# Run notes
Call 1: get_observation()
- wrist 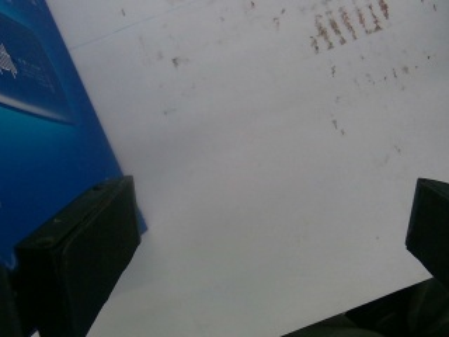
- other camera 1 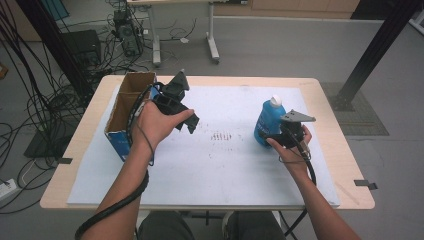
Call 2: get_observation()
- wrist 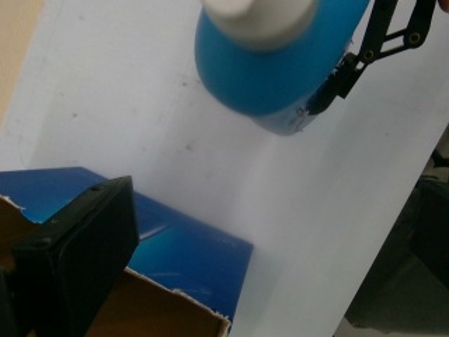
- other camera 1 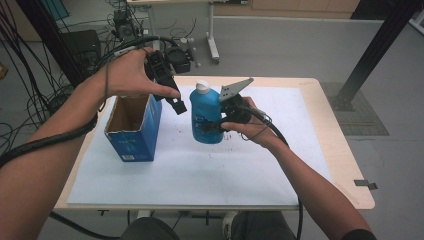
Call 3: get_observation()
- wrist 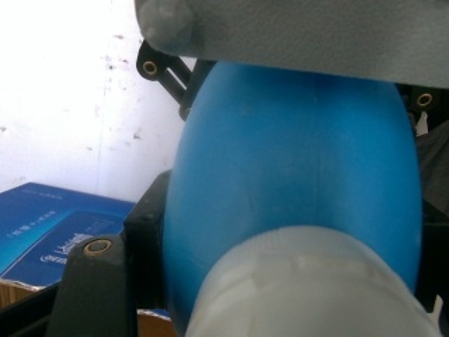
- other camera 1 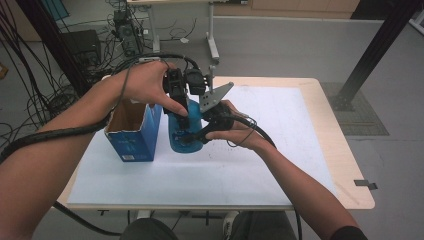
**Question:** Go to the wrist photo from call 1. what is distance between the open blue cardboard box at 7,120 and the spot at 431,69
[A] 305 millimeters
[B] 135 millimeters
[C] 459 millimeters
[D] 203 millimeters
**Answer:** [A] 305 millimeters

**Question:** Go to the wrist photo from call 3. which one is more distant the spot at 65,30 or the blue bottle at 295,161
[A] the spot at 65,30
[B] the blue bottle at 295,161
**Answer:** [A] the spot at 65,30

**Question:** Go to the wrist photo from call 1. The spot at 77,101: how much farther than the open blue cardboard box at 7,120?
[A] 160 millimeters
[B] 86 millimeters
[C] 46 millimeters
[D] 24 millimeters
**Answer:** [B] 86 millimeters

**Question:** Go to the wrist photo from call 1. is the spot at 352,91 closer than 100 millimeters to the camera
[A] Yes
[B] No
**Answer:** [B] No

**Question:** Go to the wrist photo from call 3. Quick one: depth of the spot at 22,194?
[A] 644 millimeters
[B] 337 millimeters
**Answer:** [B] 337 millimeters

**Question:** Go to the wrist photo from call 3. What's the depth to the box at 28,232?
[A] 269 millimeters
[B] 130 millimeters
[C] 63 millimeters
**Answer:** [A] 269 millimeters

